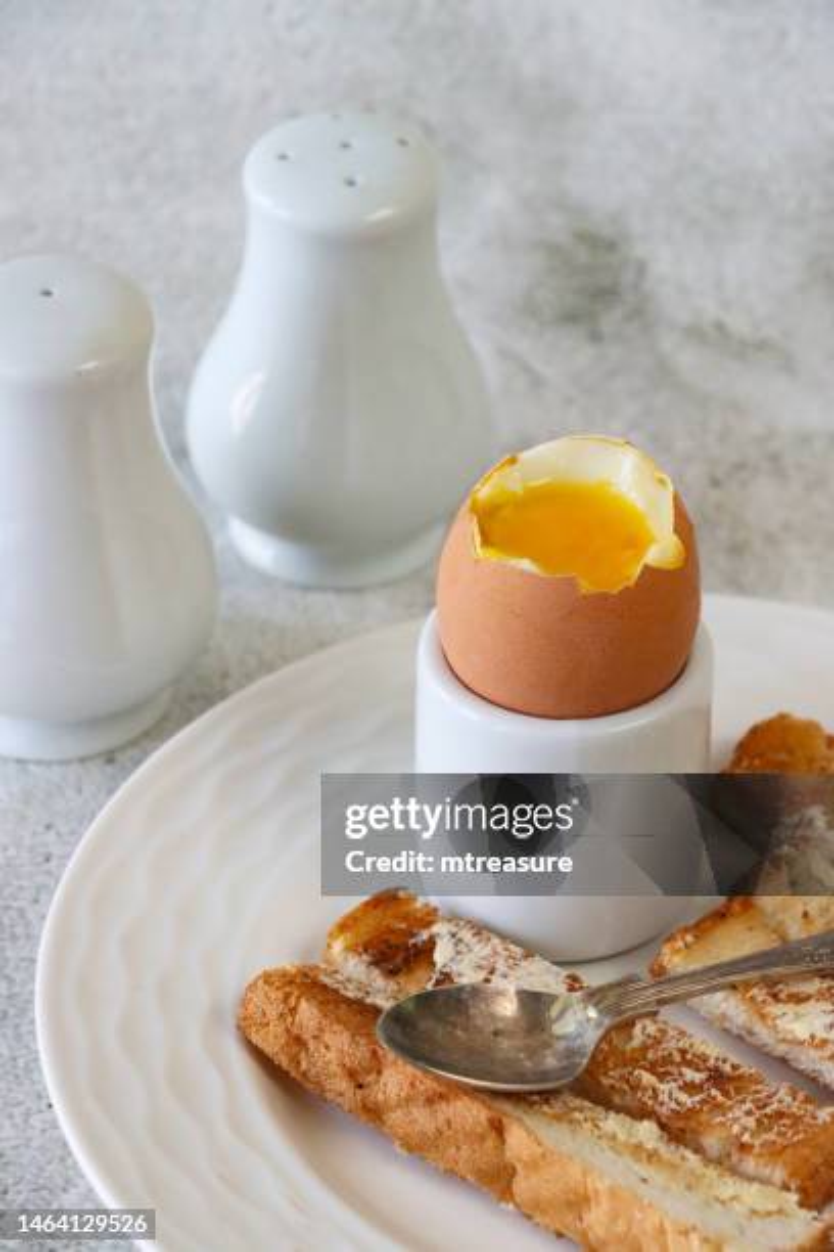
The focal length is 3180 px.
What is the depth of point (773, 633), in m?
0.605
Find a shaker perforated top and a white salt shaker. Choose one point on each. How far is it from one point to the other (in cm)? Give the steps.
Shaker perforated top: at (342, 172), depth: about 59.9 cm
White salt shaker: at (340, 363), depth: about 61.2 cm
Gap across the image: about 3.5 cm
Depth gap = 61.2 - 59.9 = 1.3 cm
Total distance = sqrt(gap across the image^2 + depth gap^2) = sqrt(3.5^2 + 1.3^2) = 3.7 cm
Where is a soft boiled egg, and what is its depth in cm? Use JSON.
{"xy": [571, 582], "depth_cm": 49.9}
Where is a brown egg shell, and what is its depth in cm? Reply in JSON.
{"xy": [565, 631], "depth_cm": 50.2}
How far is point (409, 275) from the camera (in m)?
0.610
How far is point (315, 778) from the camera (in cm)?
57.6
